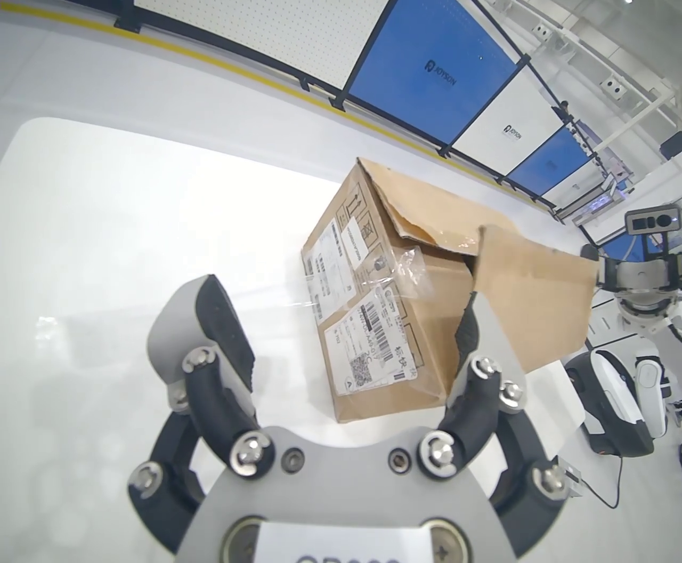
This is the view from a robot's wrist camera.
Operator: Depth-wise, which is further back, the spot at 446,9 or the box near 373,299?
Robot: The spot at 446,9.
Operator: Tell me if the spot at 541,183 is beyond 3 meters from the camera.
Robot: Yes.
